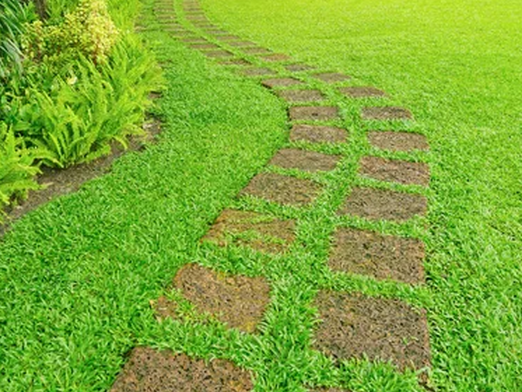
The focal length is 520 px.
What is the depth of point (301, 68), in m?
5.93
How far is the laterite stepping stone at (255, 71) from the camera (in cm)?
578.9
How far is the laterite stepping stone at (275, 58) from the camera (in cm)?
643.0
